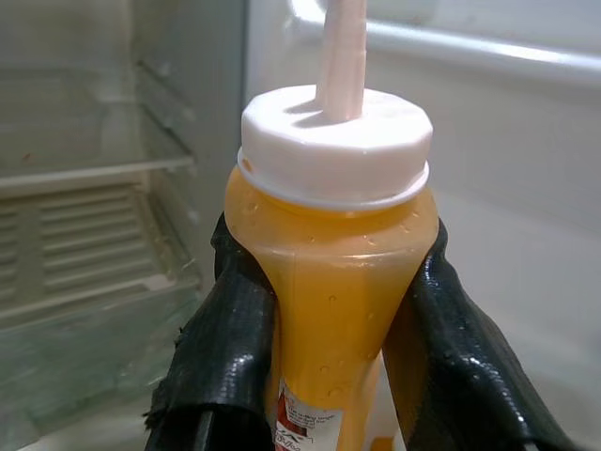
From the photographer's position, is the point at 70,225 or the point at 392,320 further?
the point at 70,225

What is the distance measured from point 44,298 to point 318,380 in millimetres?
452

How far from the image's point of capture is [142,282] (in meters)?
0.470

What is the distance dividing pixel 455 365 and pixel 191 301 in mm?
499

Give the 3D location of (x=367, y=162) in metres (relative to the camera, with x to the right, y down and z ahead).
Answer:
(0.010, -0.009, 0.058)

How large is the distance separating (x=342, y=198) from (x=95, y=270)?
0.490 metres

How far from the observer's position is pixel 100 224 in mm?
544

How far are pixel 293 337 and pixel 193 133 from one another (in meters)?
0.362

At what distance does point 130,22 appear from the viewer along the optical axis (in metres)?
0.530

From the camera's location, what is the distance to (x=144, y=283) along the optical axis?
47.0 cm

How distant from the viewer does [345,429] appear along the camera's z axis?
9.9 cm

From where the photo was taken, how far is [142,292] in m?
0.472

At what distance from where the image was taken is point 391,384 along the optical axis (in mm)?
83

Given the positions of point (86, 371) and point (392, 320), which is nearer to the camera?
point (392, 320)

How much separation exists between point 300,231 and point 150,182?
620mm

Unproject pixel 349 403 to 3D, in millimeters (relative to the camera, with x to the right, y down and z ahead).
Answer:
(12, 44, 92)

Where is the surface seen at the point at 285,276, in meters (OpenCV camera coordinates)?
(-0.003, 0.009, 0.064)

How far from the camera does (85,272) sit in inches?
18.35

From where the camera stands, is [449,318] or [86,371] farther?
[86,371]

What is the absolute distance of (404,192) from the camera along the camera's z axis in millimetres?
64

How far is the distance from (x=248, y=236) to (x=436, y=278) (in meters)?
0.033
